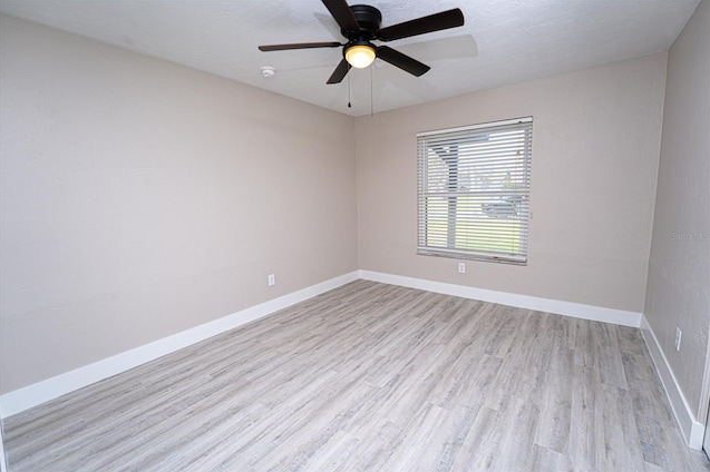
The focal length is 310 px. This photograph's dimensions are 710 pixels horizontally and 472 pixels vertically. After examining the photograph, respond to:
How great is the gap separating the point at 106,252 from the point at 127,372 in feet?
3.10

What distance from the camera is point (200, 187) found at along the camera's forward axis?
2.85 m

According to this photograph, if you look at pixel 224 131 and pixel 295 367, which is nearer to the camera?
pixel 295 367

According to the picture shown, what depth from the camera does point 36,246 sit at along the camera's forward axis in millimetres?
2022

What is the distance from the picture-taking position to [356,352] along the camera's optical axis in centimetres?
263

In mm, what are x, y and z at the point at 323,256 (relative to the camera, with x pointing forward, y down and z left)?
(4230, 279, 424)

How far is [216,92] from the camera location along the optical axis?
2915 millimetres

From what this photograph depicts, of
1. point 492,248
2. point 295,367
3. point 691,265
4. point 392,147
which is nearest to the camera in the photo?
point 691,265

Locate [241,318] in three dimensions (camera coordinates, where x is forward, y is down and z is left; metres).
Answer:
(3.24, 0.86, 1.18)

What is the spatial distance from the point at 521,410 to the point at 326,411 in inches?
46.9

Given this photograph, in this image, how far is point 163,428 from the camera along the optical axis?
183 centimetres

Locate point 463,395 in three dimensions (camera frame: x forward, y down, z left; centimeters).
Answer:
(205, 105, -71)

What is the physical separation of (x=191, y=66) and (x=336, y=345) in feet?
9.01

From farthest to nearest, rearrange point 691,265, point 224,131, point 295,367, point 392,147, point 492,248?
point 392,147 → point 492,248 → point 224,131 → point 295,367 → point 691,265

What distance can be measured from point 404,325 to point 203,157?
2502 millimetres

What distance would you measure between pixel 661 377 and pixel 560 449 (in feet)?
3.84

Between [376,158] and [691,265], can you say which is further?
[376,158]

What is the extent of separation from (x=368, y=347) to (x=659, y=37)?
3294 mm

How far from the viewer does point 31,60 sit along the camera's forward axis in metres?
1.96

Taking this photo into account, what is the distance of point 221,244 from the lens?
304cm

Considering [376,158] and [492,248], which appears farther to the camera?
[376,158]

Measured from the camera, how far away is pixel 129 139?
2.39 m

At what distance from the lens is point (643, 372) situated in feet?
7.38
